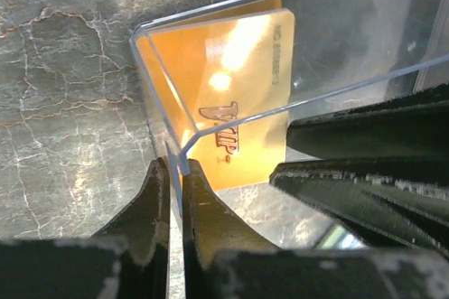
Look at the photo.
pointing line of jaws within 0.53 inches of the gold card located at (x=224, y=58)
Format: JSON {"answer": false}
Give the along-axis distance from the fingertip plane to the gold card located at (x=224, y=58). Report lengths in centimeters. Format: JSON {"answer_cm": 3.3}
